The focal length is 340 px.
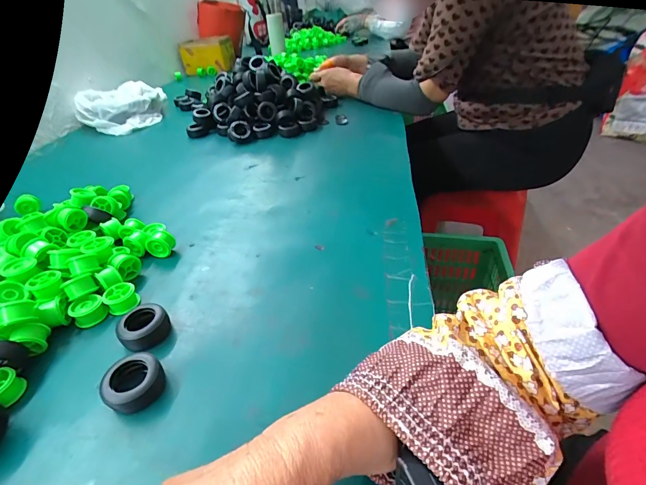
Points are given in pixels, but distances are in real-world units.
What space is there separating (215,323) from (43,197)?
2.271 ft

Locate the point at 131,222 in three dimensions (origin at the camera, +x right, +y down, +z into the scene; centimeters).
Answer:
(-27.8, -2.9, 49.7)

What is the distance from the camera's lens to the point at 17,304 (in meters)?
0.342

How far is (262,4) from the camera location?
223.4 centimetres

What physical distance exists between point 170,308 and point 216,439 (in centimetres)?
17.4

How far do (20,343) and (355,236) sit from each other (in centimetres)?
38.9

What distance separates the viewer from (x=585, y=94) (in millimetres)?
849

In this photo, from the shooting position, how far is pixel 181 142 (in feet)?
2.930

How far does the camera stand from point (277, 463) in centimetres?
18.2

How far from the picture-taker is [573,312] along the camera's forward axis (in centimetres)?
21.5

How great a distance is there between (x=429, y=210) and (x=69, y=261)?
2.928 feet

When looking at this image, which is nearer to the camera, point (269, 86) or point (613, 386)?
point (613, 386)

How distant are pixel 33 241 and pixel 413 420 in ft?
1.565

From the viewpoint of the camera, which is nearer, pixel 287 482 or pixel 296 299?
pixel 287 482

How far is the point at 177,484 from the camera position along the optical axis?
0.181 m

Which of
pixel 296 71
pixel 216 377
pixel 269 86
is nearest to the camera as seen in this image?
pixel 216 377

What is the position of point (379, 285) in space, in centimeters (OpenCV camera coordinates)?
(6.7, 5.0, 40.4)

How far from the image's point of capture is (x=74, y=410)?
305 millimetres

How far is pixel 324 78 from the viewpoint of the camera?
107.3 cm

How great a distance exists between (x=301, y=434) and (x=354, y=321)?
175 mm

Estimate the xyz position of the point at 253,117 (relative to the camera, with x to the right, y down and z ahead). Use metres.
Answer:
(-0.172, -0.310, 0.853)

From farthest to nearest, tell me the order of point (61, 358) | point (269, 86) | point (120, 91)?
point (120, 91)
point (269, 86)
point (61, 358)

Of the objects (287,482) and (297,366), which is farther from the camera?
(297,366)
